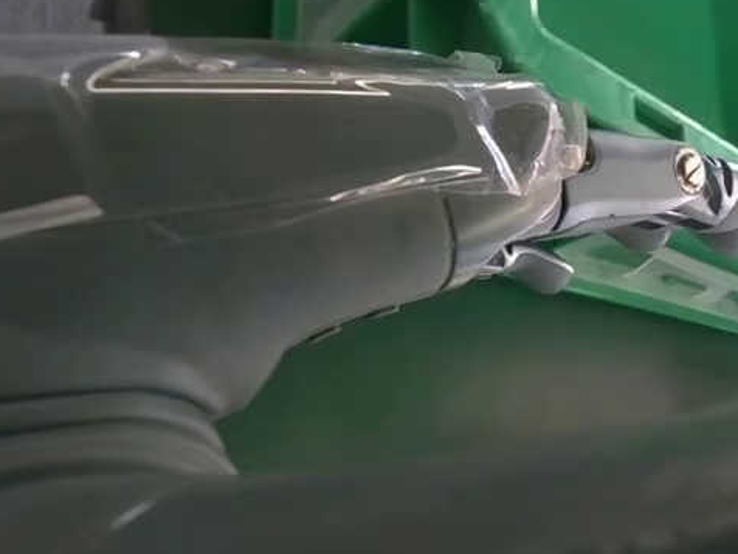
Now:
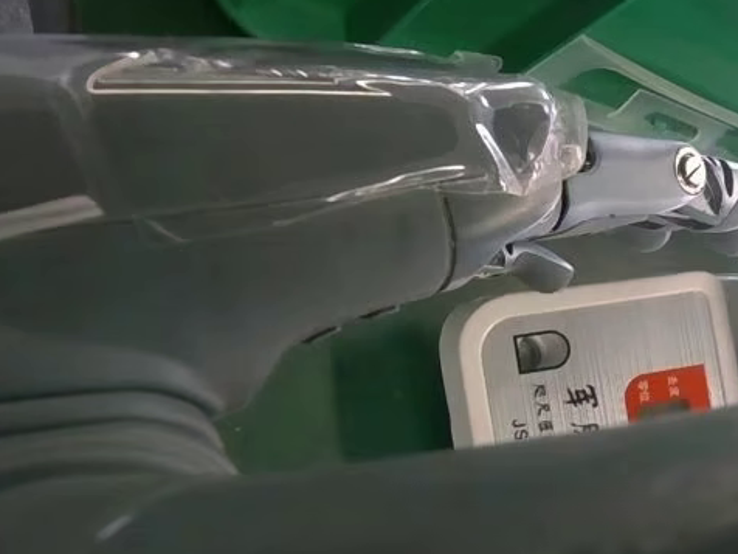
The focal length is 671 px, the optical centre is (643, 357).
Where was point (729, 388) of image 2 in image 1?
out of view
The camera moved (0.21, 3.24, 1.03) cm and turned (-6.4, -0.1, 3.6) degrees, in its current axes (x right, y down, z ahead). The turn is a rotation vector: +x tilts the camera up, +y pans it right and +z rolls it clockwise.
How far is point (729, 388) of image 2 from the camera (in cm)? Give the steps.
In image 1: out of view, so can't triangulate
Depth ≈ 21.0 cm
